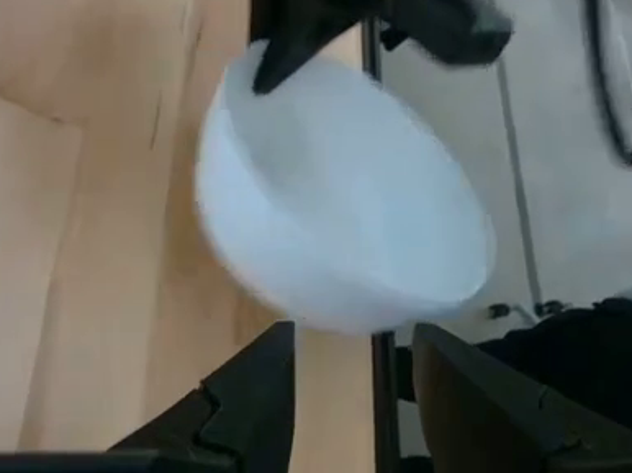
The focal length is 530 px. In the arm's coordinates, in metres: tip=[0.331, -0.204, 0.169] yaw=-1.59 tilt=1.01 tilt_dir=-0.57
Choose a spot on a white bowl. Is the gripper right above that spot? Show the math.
White bowl: pixel (290, 156)
Going straight down, the gripper lands at: (88, 428)
Error right in the image: about 0.069 m
Error up in the image: about 0.145 m
Image right, in the arm's axes = (cos(yaw), sin(yaw)) = (cos(-1.59), sin(-1.59)) = (-0.019, -1.000)
Image up, in the arm's axes = (-sin(yaw), cos(yaw)) = (1.000, -0.019)
Move = error right * image right + error up * image up = 0.069 * (-0.019, -1.000) + 0.145 * (1.000, -0.019) = (0.144, -0.072) m
Goal = tip + move = (0.331, -0.204) + (0.144, -0.072) = (0.475, -0.276) m
Distance to move = sqrt(0.144^2 + (-0.072)^2) = 0.161 m
Lined up (within 0.02 m)? 0.161 >= 0.02, so no
